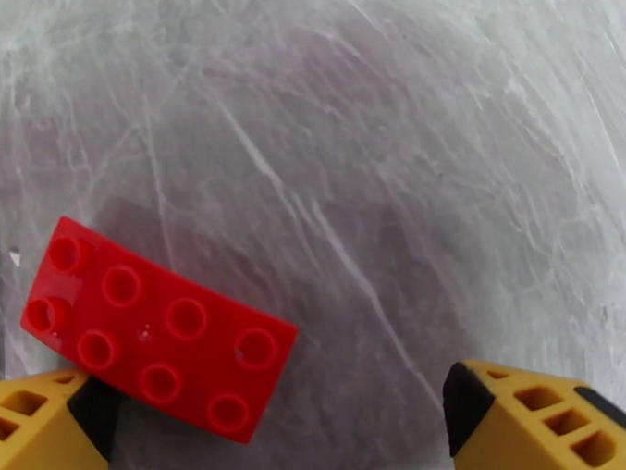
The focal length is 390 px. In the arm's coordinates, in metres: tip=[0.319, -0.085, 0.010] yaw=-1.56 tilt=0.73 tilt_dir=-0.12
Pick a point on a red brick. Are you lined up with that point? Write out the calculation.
Red brick: at (158, 327)
Going straight down, the gripper lands at: (287, 381)
Error right in the image ≈ -0.030 m
Error up in the image ≈ 0.016 m
Image right, in the arm's axes = (cos(yaw), sin(yaw)) = (cos(-1.56), sin(-1.56)) = (0.011, -1.000)
Image up, in the arm's axes = (-sin(yaw), cos(yaw)) = (1.000, 0.011)
Move = error right × image right + error up × image up = -0.030 × (0.011, -1.000) + 0.016 × (1.000, 0.011) = (0.016, 0.030) m
Goal = tip + move = (0.319, -0.085) + (0.016, 0.030) = (0.335, -0.055) m
Length of the move = √(0.016² + 0.030²) = 0.034 m
Lined up (within 0.02 m)? 0.034 ≥ 0.02, so no
